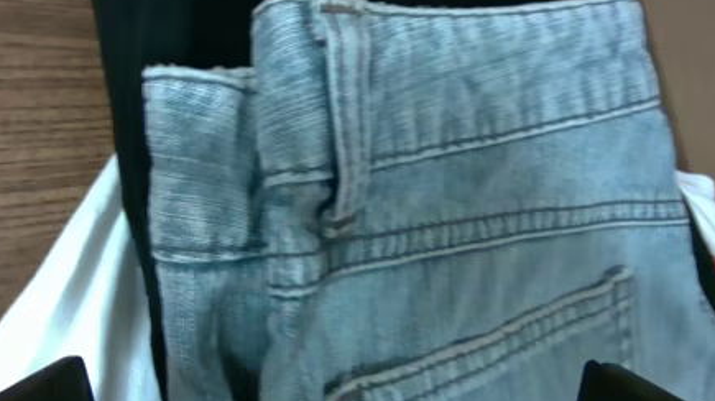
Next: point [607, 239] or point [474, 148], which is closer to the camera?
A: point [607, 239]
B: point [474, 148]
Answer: B
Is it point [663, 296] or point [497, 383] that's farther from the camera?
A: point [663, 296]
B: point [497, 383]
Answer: A
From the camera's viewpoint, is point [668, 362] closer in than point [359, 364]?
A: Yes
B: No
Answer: B
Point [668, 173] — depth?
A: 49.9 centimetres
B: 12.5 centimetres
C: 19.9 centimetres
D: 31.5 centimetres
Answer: C
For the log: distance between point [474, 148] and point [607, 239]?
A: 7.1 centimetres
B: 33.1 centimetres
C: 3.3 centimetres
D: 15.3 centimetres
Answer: A
